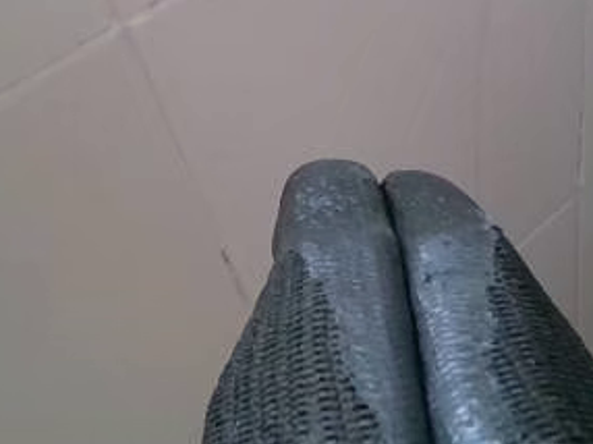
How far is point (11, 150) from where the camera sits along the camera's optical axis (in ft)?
0.748

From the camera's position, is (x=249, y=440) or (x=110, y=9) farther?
(x=110, y=9)

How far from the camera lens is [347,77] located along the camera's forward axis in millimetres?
299

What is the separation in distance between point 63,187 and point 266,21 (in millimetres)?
79

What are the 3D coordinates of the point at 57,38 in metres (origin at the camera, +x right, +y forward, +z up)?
(-0.062, 0.216, 0.048)

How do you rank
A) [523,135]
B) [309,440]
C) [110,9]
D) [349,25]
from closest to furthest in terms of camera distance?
[309,440]
[110,9]
[349,25]
[523,135]

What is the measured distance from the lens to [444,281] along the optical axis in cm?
6.9

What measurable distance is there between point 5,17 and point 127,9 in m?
0.034

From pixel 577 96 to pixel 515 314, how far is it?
0.368m

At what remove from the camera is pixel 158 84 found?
24.7cm

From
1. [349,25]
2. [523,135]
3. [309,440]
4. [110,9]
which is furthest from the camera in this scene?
[523,135]

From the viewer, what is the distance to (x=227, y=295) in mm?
322

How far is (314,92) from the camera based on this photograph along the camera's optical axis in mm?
292

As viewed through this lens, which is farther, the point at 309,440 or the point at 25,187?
the point at 25,187

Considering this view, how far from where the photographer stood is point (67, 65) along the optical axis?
0.223m

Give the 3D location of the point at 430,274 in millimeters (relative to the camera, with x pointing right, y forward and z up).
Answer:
(11, 69, -4)

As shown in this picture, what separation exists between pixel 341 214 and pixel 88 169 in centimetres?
18.5

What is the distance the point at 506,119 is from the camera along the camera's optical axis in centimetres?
38.1

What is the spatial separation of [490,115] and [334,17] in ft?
0.393

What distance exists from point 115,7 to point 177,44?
1.02 inches

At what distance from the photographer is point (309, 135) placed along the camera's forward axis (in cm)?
30.4

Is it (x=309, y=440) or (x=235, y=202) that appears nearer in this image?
(x=309, y=440)

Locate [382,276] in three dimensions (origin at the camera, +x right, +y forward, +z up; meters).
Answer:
(0.007, 0.069, -0.004)
